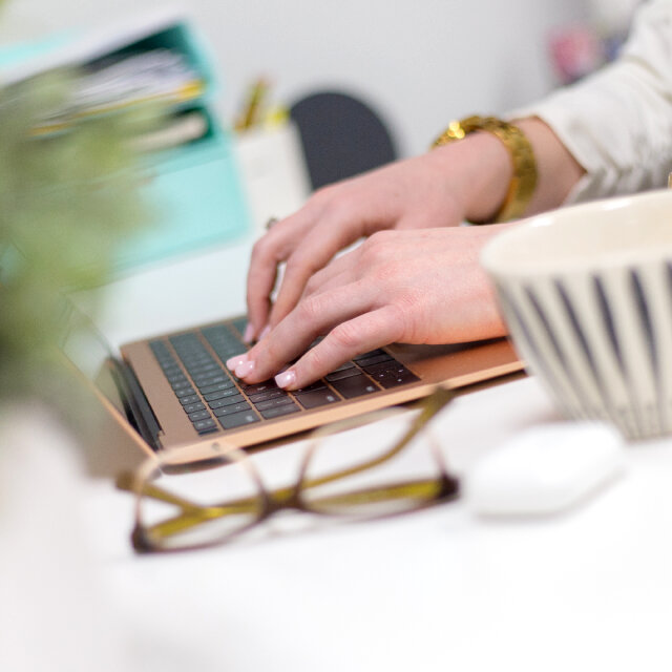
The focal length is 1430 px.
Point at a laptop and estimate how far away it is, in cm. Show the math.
Pixel: (258, 413)
Opposite edges: (95, 387), (520, 369)
Size in pixels = √((520 - 95)² + (387 - 369)²) = 425 px
True size ≈ 23.6 cm
Distance = focal length · true size / size in pixels = 1430 · 23.6 / 425 = 79.4 cm
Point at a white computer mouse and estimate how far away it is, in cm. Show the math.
Pixel: (544, 469)
Opposite edges: (464, 497), (624, 442)
Size in pixels = √((624 - 464)² + (497 - 442)²) = 169 px
True size ≈ 6.8 cm
Distance = focal length · true size / size in pixels = 1430 · 6.8 / 169 = 57.5 cm
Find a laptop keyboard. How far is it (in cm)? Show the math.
Pixel: (266, 397)
Opposite edges: (165, 376), (417, 380)
Size in pixels = √((417 - 165)² + (380 - 376)²) = 252 px
True size ≈ 14.4 cm
Distance = focal length · true size / size in pixels = 1430 · 14.4 / 252 = 81.7 cm
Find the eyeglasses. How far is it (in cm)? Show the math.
Pixel: (260, 502)
Opposite edges: (138, 515), (443, 461)
Size in pixels = √((443 - 138)² + (515 - 461)²) = 310 px
True size ≈ 13.5 cm
Distance = focal length · true size / size in pixels = 1430 · 13.5 / 310 = 62.3 cm
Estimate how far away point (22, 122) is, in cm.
44.7
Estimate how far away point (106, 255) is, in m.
0.445
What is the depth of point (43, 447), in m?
0.474
